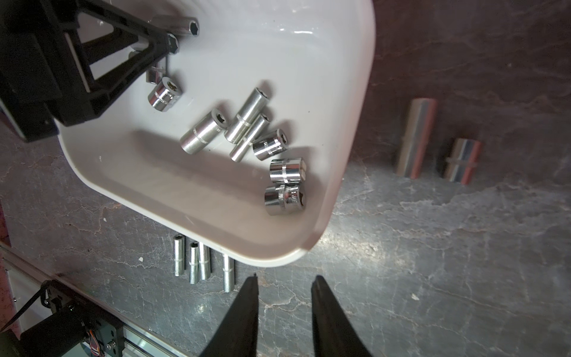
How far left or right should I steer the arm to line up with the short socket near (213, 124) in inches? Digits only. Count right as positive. -2.5
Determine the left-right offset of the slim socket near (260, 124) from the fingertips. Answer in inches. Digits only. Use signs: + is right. -0.8
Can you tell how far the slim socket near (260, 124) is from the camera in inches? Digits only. 6.8
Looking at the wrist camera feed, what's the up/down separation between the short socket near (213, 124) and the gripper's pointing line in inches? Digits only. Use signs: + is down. -1.8
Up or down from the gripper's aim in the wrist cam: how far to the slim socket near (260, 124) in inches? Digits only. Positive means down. -1.9
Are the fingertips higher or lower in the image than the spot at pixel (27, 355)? higher
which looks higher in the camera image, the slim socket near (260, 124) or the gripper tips the slim socket near (260, 124)
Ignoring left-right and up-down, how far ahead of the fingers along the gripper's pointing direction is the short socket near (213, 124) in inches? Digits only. 4.8
